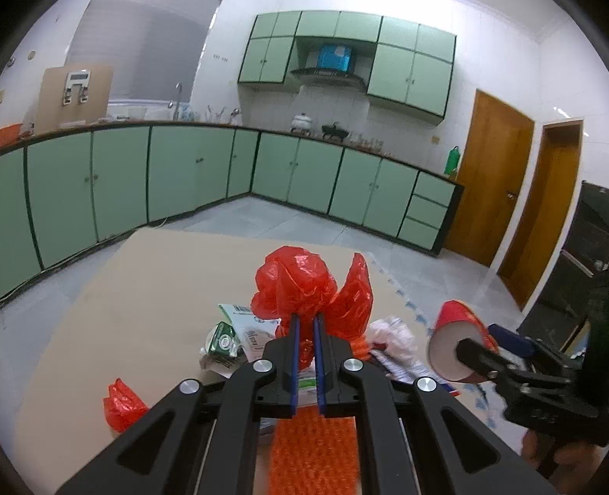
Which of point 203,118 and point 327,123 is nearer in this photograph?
point 203,118

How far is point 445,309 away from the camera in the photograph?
0.170m

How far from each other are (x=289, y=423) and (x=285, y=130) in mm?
2976

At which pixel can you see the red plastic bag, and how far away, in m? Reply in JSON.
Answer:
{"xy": [294, 281], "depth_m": 0.125}

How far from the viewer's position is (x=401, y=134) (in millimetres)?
2229

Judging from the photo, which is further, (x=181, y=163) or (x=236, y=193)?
(x=236, y=193)

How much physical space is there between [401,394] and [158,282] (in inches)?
13.87

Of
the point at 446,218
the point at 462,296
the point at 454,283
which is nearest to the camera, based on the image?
the point at 462,296

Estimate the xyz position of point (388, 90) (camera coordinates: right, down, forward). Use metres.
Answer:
(0.781, -1.479, 1.769)

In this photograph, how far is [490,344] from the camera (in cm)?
12.0

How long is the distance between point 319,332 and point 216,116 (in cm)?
273.9

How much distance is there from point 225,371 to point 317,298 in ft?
0.328

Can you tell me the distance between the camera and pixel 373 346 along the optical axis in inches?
10.31

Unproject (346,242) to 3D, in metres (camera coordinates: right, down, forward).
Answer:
(0.348, -0.039, 1.930)

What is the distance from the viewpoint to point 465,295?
151.9 centimetres

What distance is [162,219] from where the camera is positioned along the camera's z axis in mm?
1558

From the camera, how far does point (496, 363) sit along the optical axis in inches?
4.04

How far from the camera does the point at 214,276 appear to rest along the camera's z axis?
357mm
